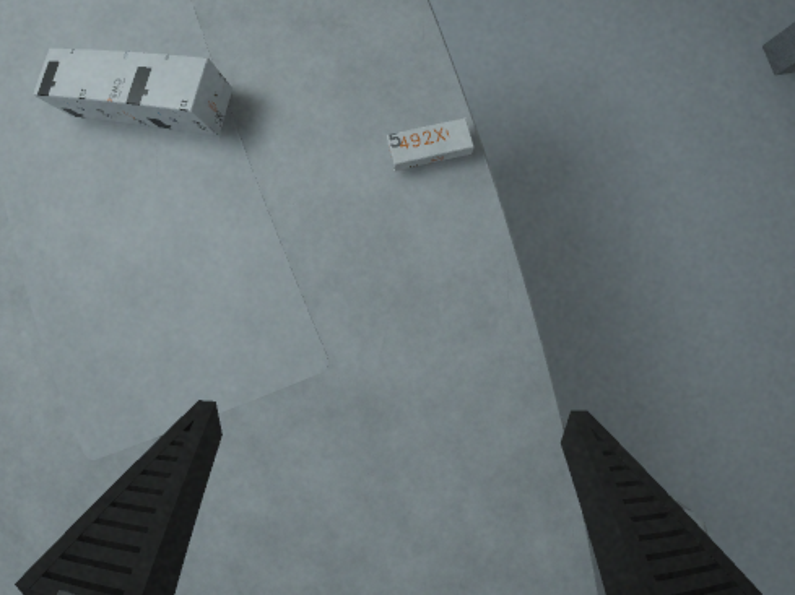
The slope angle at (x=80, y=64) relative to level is 0 degrees.
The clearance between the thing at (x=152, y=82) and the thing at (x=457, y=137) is 0.140 m.
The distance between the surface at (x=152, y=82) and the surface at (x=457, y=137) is 0.239 m.
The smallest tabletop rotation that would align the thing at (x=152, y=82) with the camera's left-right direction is 12 degrees.
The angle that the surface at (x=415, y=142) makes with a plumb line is 90 degrees.
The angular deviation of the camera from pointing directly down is 1 degree.
